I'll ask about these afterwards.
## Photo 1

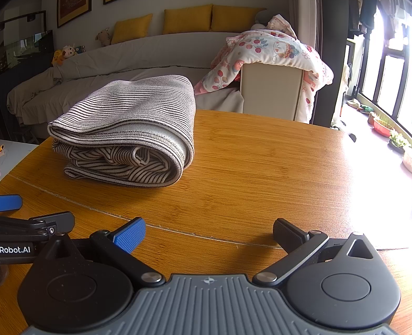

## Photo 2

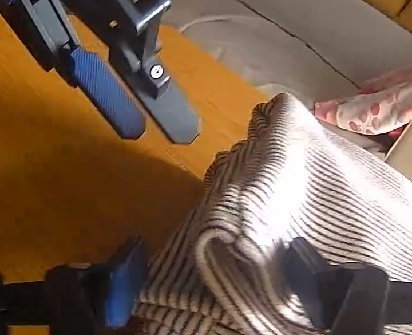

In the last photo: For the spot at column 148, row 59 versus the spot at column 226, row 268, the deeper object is the spot at column 148, row 59.
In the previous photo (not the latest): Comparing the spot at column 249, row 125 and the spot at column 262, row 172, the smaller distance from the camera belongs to the spot at column 262, row 172.
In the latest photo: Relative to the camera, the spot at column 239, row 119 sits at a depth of forty-four centimetres.
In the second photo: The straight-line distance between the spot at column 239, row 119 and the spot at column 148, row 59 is twenty-eight centimetres.
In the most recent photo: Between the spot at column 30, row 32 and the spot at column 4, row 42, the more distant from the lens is the spot at column 4, row 42.
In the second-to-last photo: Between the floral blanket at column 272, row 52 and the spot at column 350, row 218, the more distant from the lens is the floral blanket at column 272, row 52.
